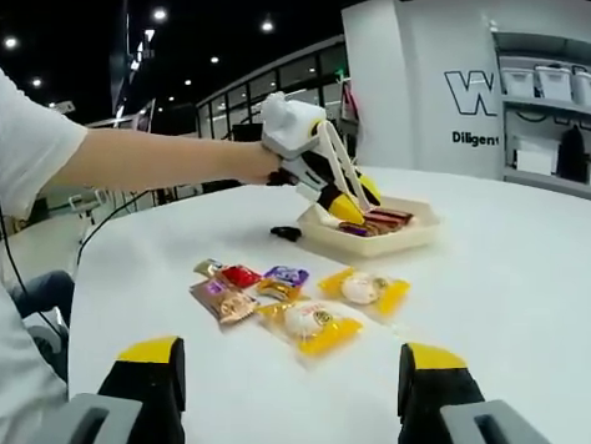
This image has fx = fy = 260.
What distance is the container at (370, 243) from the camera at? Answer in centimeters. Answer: 29.0cm from the camera.
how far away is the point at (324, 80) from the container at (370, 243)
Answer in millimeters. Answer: About 3881mm.
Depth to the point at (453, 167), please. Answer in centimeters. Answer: Close to 227.2cm.
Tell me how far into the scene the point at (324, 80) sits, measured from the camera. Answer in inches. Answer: About 138.1in.
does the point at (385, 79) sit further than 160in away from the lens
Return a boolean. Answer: False
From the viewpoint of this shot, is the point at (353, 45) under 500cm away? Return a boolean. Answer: True
